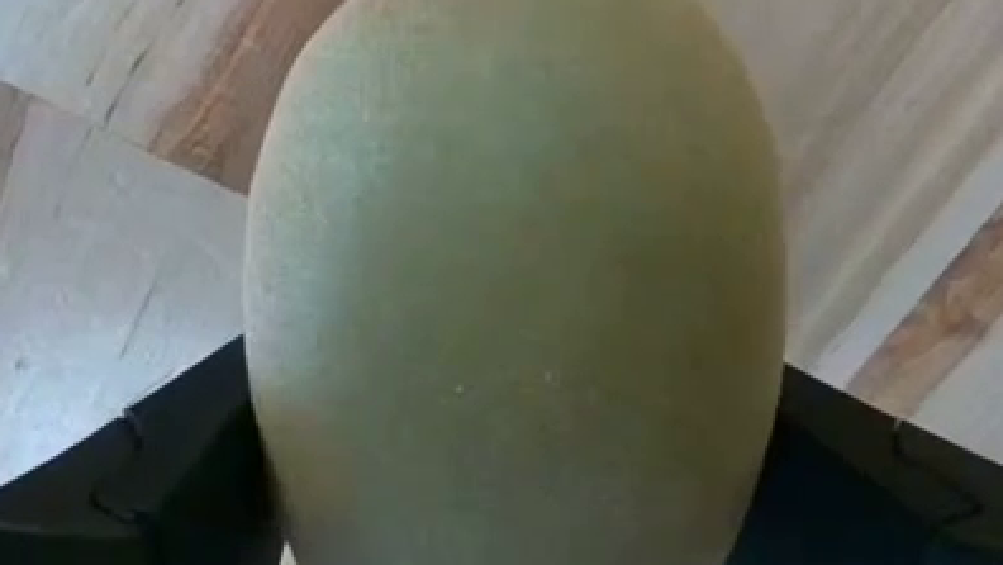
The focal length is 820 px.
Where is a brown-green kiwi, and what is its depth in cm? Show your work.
Location: (515, 290)
Edges: (244, 300), (786, 300)
Size in pixels = 786 - 244 = 542 px
Physical size: about 4.7 cm
Depth = focal length * physical size / size in pixels = 820 * 4.7 / 542 = 7.1 cm
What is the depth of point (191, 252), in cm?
9.9
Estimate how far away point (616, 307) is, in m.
0.07
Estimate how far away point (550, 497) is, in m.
0.07
